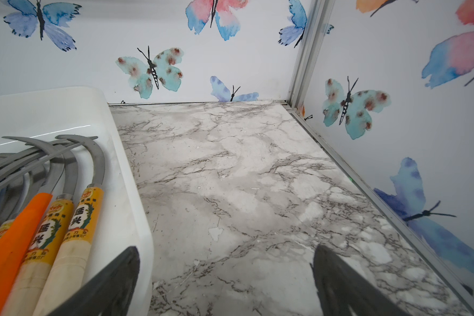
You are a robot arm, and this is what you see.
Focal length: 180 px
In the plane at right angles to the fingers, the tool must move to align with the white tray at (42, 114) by 28.0 centimetres to the left and 1.5 centimetres up.
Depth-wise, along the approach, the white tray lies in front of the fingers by 21.0 centimetres.
